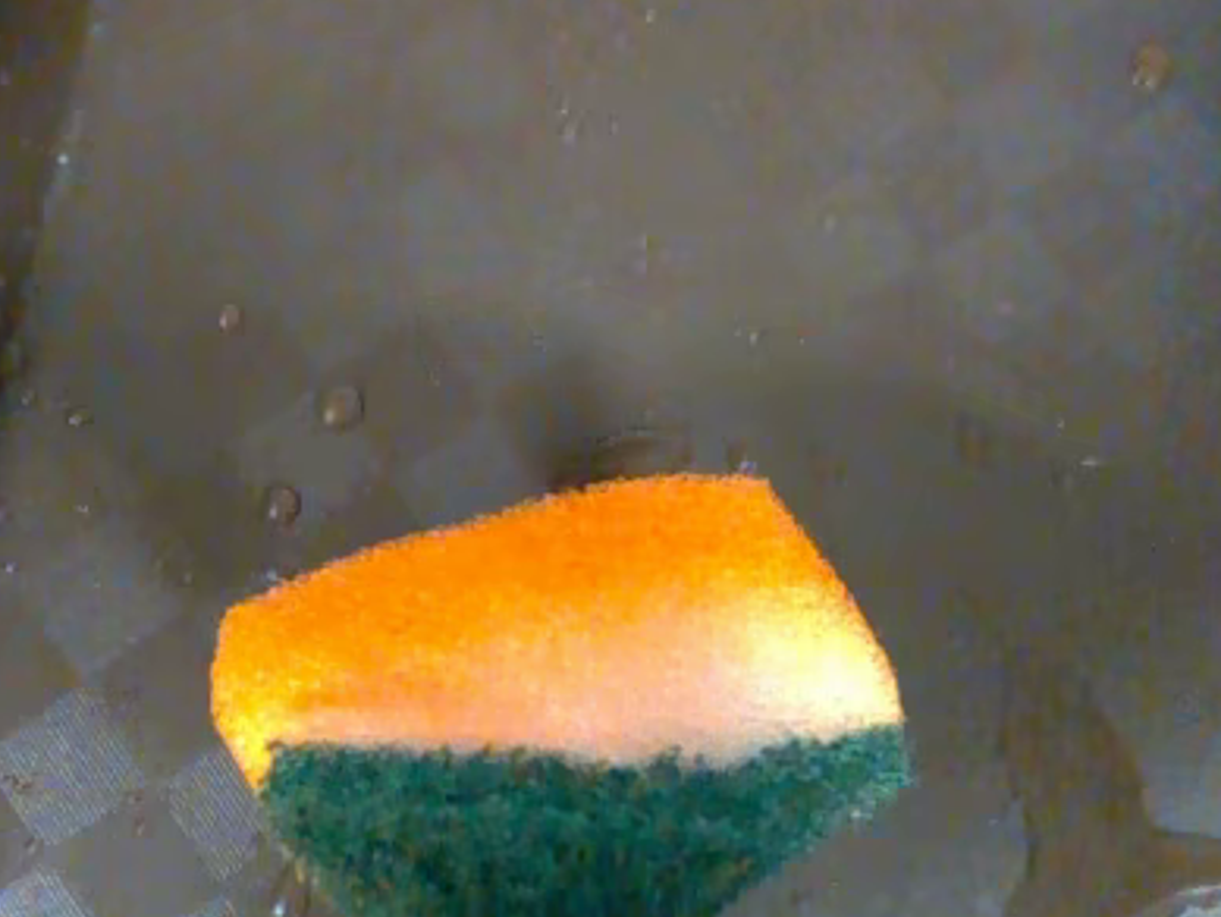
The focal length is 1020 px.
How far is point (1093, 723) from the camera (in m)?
0.11
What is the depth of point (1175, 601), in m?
0.12
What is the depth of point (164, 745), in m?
0.10
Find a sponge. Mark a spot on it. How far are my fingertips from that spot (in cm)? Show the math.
Where the fingertips would meet: pixel (540, 912), depth ≈ 9.5 cm
Sponge: pixel (557, 708), depth ≈ 7.0 cm
Forward = object depth - fingertip depth = 7.0 - 9.5 = -2.5 cm
Right of the fingertips ≈ 0.1 cm
Down from the fingertips ≈ -2.3 cm
Distance = √(forward² + right² + down²) = √((-2.5)² + 0.1² + (-2.3)²) = 3.4 cm
